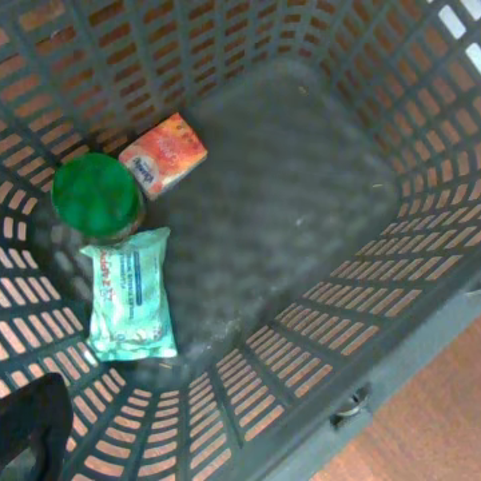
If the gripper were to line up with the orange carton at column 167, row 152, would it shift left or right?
Left
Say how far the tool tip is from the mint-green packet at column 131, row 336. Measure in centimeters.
33.5 cm
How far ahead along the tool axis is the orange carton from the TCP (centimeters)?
35.4 cm
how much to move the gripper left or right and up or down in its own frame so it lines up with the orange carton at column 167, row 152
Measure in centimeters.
12.0 cm to the left, 3.8 cm down
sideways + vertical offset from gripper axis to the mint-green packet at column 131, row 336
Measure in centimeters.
14.3 cm to the left, 17.8 cm down
